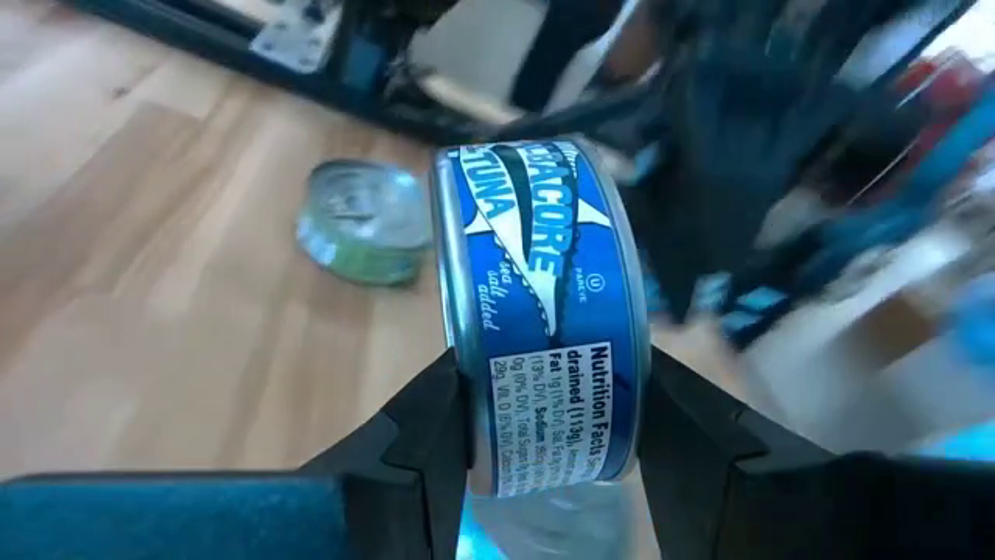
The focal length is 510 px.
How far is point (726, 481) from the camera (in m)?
0.06
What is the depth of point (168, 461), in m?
0.19
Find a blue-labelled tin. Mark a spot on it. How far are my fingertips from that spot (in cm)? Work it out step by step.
Where the fingertips would meet: at (547, 372), depth ≈ 11.0 cm
Blue-labelled tin: at (535, 296), depth ≈ 8.7 cm
Forward = object depth - fingertip depth = 8.7 - 11.0 = -2.3 cm
Right of the fingertips ≈ -0.4 cm
Down from the fingertips ≈ -1.7 cm
Distance = √(forward² + right² + down²) = √((-2.3)² + (-0.4)² + (-1.7)²) = 2.9 cm
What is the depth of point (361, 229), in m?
0.29
